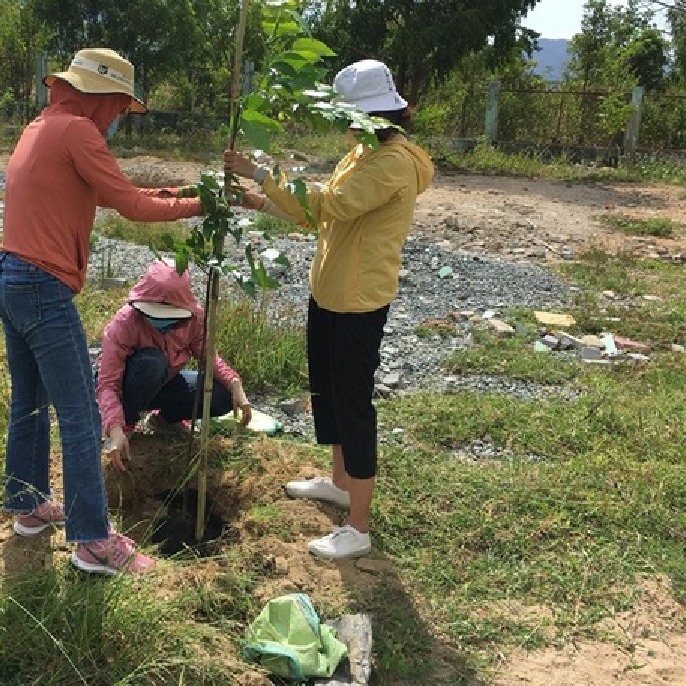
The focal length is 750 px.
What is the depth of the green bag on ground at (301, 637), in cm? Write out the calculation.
Opposite edges: (258, 614), (336, 669)
Real size ≈ 28.5 cm
Size in the image = √((336 - 258)² + (669 - 614)²) = 95 px
Distance from the camera = focal length · real size / size in the image = 750 · 28.5 / 95 = 225.0 cm
